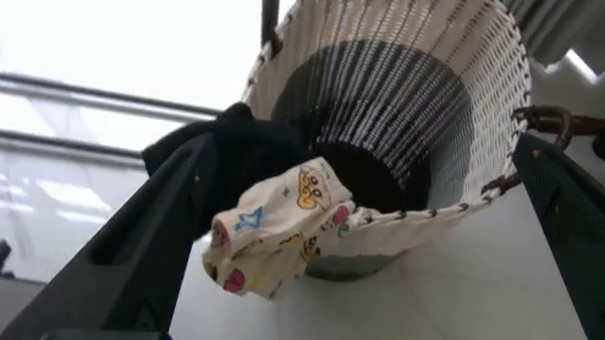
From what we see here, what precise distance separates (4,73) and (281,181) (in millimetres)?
923

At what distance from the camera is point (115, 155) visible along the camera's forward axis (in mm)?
885

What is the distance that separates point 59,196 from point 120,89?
0.939 ft

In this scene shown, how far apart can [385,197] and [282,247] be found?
55.9 centimetres

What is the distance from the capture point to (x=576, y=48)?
3.717 ft

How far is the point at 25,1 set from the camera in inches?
42.03

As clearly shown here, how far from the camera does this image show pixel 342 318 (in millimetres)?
776

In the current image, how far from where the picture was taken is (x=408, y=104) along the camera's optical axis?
0.808 meters

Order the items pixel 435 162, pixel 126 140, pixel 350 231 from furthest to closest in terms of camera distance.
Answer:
pixel 126 140 > pixel 435 162 > pixel 350 231

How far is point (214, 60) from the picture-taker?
1.047m

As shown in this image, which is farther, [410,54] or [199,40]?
[199,40]

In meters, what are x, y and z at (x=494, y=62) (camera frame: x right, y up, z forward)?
(0.312, 0.174, 0.614)

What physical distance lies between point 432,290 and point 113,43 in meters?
0.975

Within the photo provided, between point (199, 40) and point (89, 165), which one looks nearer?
point (89, 165)

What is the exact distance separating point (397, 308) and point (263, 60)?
0.575 metres

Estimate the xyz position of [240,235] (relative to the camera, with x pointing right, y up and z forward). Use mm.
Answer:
(-44, -47, 293)

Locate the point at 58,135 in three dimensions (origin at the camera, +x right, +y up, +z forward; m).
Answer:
(-0.531, 0.077, 0.899)

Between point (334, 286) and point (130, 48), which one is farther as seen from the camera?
point (130, 48)

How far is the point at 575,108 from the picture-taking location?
110.9 cm

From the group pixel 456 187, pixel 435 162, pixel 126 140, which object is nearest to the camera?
pixel 456 187

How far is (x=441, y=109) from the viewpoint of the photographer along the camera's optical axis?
750 millimetres

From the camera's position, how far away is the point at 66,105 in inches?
36.89

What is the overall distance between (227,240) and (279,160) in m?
0.140
